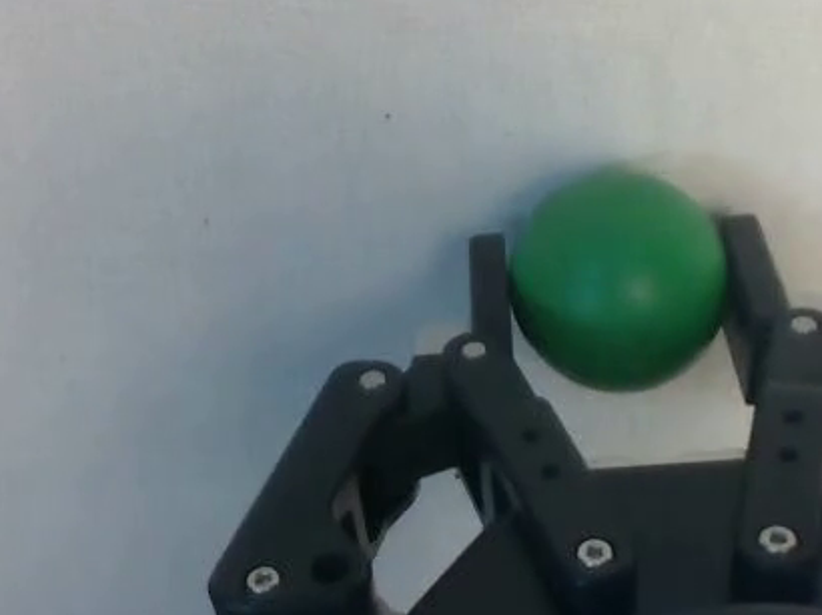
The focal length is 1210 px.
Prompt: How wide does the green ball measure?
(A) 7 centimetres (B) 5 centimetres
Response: B

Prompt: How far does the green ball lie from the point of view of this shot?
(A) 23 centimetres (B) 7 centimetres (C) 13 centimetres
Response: A

